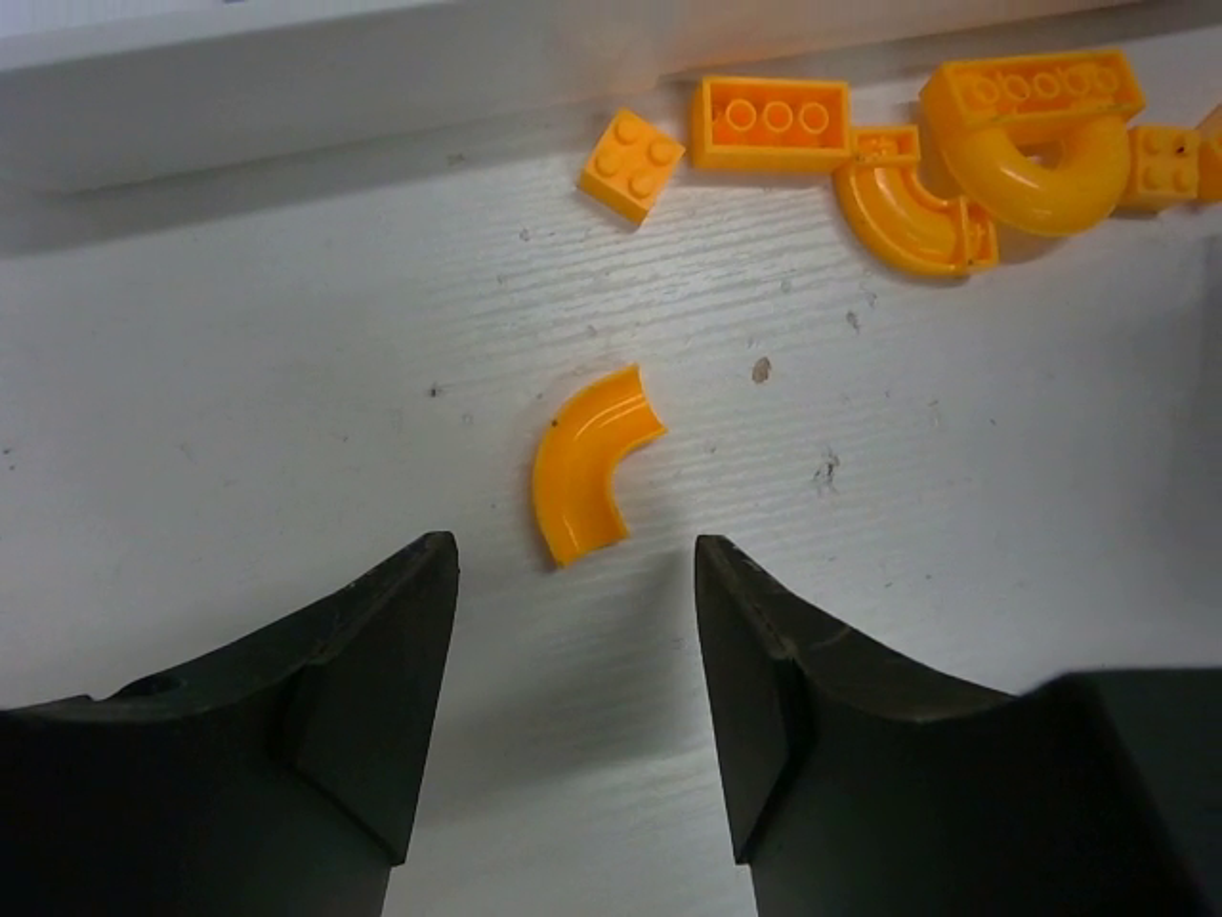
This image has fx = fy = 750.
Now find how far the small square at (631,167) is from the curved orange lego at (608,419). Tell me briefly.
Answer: Close to 5.2 centimeters.
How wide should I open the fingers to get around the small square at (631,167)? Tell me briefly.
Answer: Roughly 1.5 centimeters.
